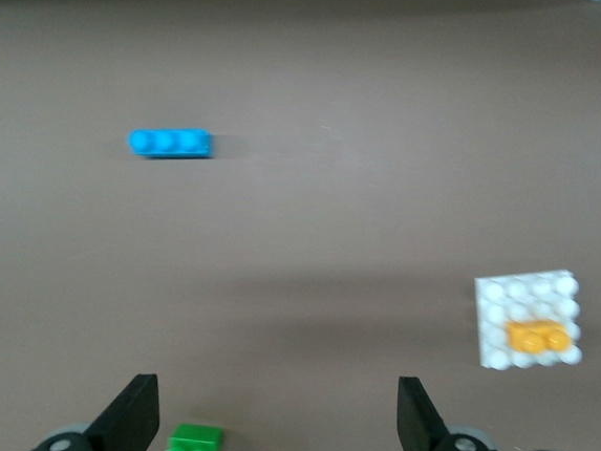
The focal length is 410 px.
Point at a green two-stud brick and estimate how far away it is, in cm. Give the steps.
Position in the image: (195, 444)
Edge pixels: (167, 442), (220, 449)
Apparent size = √((220 − 167)² + (449 − 442)²) = 53 px
Real size ≈ 7.4 cm
Depth = focal length × real size / apparent size = 410 × 7.4 / 53 = 57.2 cm
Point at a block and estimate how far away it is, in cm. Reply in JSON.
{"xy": [538, 337], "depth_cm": 51.9}
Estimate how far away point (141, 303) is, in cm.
58.5
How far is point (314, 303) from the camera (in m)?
0.576
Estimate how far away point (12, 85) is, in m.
0.568
